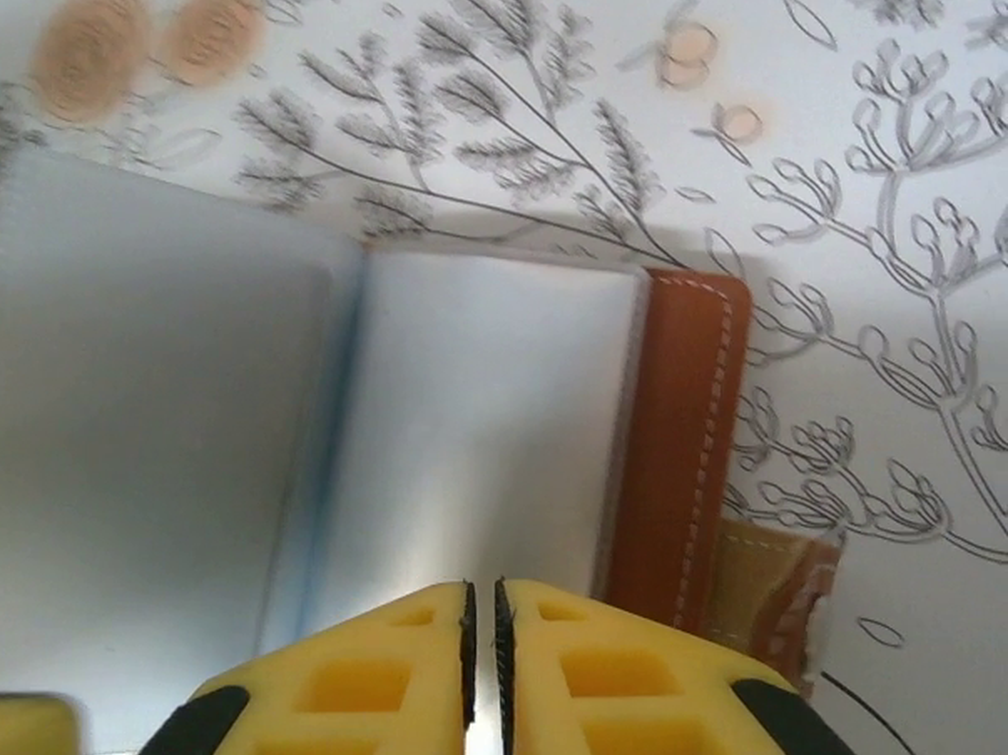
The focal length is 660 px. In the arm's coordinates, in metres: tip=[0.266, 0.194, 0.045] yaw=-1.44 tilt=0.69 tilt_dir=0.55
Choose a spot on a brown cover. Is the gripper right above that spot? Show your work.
Brown cover: pixel (661, 573)
Spot straight below the gripper: (538, 580)
Error right in the picture ≈ 0.023 m
Error up in the picture ≈ 0.003 m
Picture right, in the arm's axes = (cos(yaw), sin(yaw)) = (cos(-1.44), sin(-1.44)) = (0.130, -0.991)
Picture up, in the arm's axes = (-sin(yaw), cos(yaw)) = (0.991, 0.130)
Move = error right · picture right + error up · picture up = 0.023 · (0.130, -0.991) + 0.003 · (0.991, 0.130) = (0.006, -0.022) m
Goal = tip + move = (0.266, 0.194) + (0.006, -0.022) = (0.272, 0.172) m
Length of the move = √(0.006² + (-0.022)²) = 0.023 m
Lined up (within 0.02 m)? 0.023 ≥ 0.02, so no
